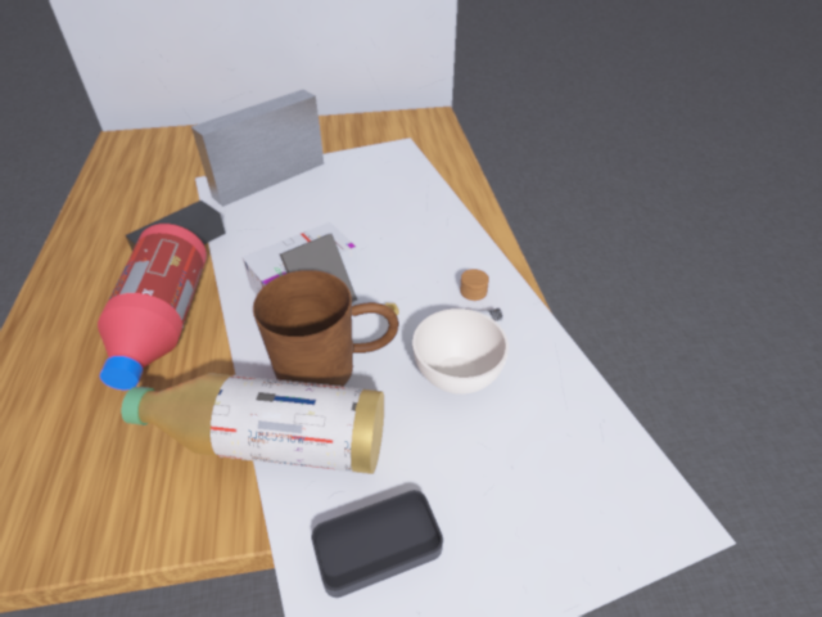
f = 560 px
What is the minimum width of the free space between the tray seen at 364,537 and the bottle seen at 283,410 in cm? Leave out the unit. 2.1
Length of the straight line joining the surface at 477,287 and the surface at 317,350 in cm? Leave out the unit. 19.7
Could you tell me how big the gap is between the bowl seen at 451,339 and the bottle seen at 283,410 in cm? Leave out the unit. 4.2
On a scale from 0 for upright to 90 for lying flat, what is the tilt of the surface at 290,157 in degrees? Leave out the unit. 0
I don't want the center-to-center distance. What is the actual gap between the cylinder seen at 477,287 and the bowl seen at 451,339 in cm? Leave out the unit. 6.1
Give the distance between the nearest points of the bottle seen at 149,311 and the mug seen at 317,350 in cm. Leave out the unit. 8.7
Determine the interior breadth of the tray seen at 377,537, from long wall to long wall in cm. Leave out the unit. 4.5
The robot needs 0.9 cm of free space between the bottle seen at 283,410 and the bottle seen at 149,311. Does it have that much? Yep.
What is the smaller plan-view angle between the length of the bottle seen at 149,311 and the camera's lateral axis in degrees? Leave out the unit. 87
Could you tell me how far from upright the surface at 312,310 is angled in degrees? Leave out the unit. 3
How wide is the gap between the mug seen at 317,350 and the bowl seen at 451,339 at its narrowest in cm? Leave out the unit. 1.5
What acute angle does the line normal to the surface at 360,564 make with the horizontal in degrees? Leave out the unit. 90
